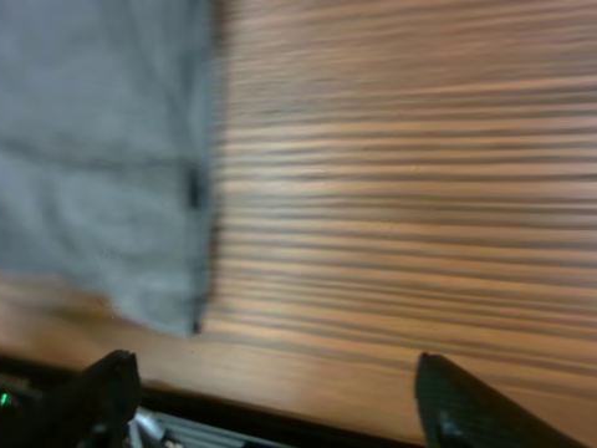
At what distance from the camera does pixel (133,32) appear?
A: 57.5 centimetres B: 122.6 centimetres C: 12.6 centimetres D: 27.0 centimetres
C
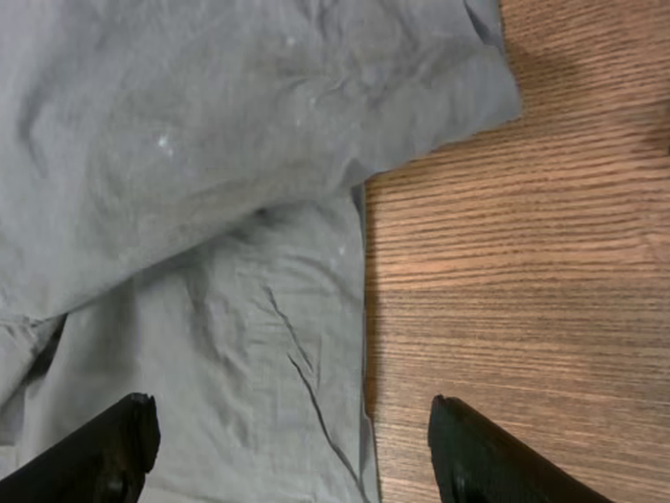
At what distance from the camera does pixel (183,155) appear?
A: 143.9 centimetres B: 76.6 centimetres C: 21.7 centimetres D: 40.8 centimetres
C
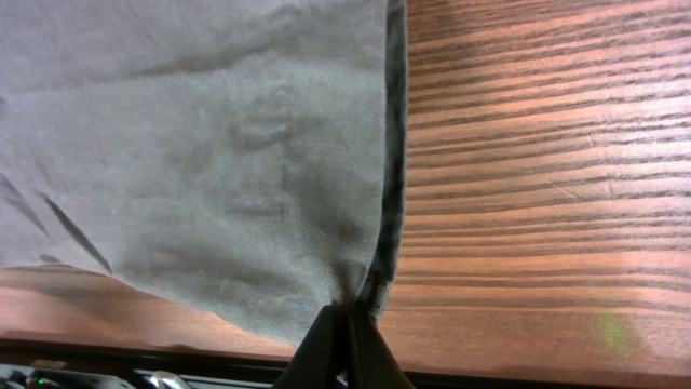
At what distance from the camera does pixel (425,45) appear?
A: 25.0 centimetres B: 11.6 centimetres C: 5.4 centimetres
B
